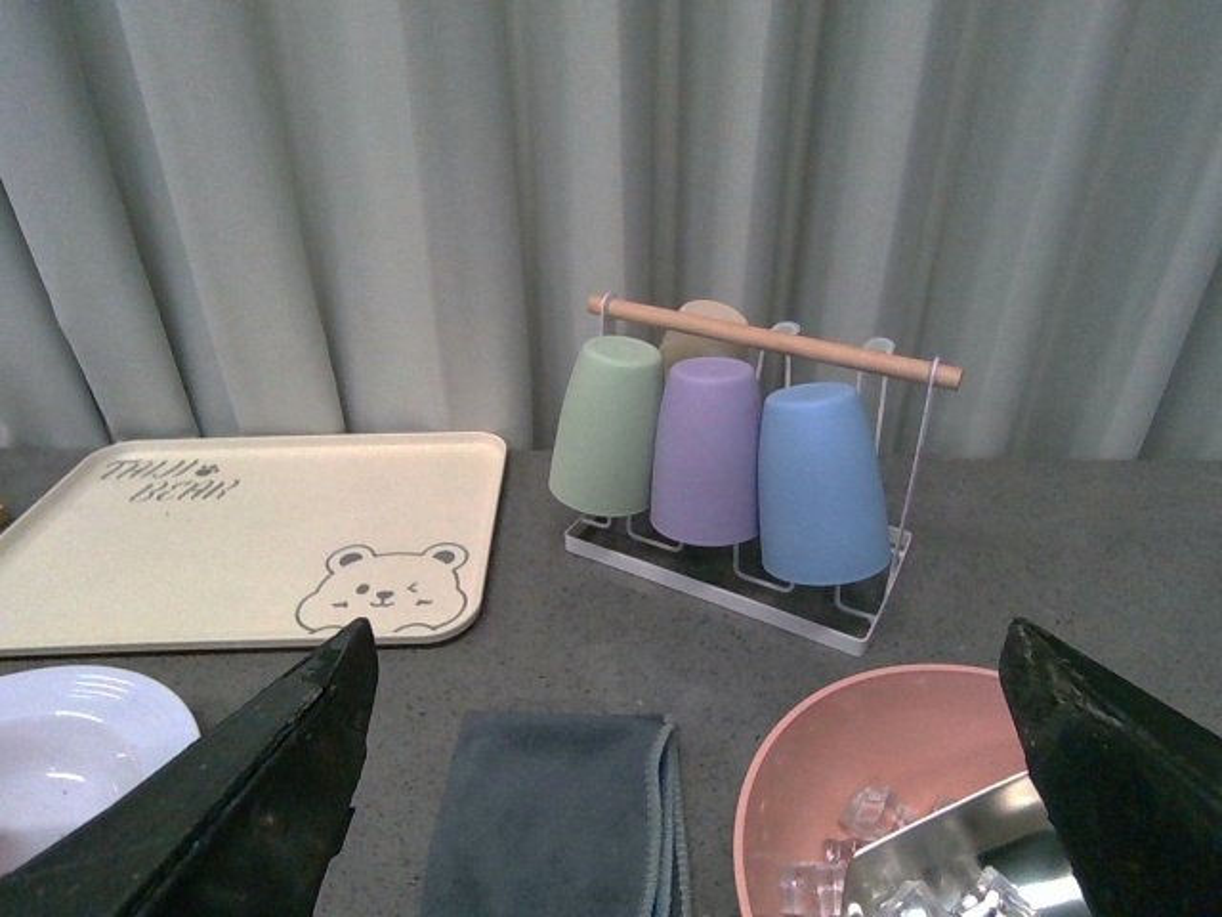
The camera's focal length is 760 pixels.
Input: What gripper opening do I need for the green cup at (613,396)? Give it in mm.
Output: Around 67 mm.
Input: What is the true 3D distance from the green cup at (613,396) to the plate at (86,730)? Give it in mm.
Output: Around 356 mm.
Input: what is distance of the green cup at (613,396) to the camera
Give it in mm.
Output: Around 485 mm.
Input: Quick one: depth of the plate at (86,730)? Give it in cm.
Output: Around 41.8 cm.
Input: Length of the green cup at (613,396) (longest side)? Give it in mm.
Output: Around 119 mm.
